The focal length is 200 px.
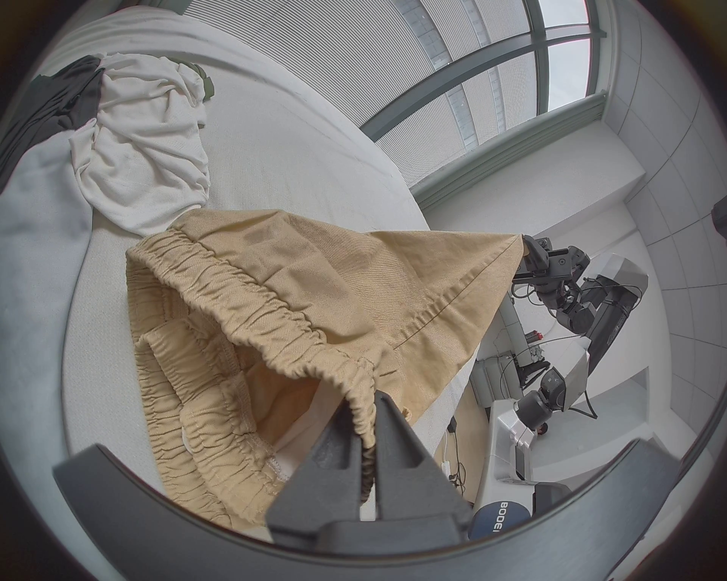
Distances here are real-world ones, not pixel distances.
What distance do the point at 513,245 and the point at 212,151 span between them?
0.395m

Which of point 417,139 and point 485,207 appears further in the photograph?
point 485,207

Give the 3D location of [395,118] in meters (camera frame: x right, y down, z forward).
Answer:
(0.211, -1.157, 1.048)

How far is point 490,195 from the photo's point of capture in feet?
5.392

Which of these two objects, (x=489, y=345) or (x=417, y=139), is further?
(x=489, y=345)

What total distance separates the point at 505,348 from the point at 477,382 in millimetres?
567

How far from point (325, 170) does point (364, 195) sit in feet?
0.444

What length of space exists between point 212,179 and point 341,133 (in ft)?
2.011

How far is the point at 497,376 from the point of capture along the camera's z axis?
6.157 ft

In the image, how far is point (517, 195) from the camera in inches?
59.10

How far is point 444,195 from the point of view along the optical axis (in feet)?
5.883

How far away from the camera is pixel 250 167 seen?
201 mm

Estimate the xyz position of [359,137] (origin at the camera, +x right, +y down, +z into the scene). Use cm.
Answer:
(-1.9, -75.4, 81.8)

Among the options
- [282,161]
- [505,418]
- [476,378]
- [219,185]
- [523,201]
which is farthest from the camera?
[476,378]

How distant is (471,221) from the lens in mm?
1779

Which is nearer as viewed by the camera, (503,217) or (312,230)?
(312,230)

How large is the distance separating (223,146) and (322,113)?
1.888 feet

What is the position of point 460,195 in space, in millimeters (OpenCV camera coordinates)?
(1008, -993, 1804)

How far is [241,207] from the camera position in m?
0.175

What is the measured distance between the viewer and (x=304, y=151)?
1.051ft

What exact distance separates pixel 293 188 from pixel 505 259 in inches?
12.01

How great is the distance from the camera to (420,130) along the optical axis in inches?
46.52

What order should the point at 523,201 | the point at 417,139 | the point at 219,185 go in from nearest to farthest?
1. the point at 219,185
2. the point at 417,139
3. the point at 523,201
